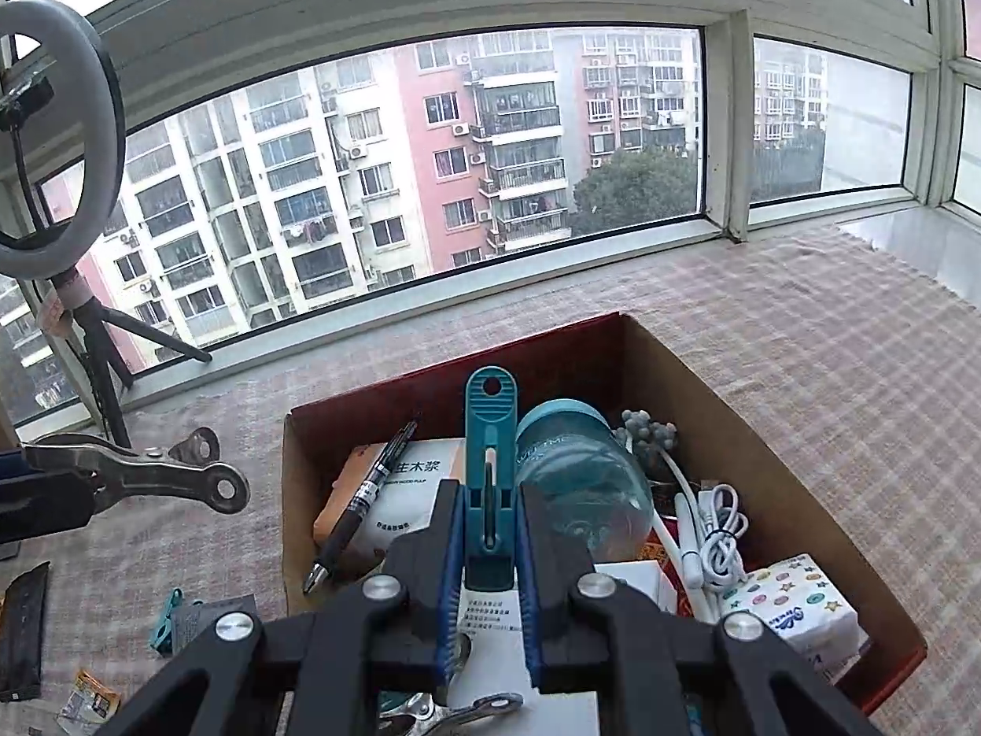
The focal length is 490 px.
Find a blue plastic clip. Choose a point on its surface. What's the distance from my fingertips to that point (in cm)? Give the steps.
Where the fingertips would meet: pixel (493, 500), depth ~ 12.9 cm
Blue plastic clip: pixel (488, 391), depth ~ 12.8 cm
Forward = object depth - fingertip depth = 12.8 - 12.9 = -0.1 cm
Right of the fingertips ~ -0.1 cm
Down from the fingertips ~ -3.0 cm
Distance = sqrt(forward**2 + right**2 + down**2) = sqrt((-0.1)**2 + (-0.1)**2 + (-3.0)**2) = 3.0 cm
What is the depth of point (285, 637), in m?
0.066
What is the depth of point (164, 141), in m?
0.389
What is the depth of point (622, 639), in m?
0.065
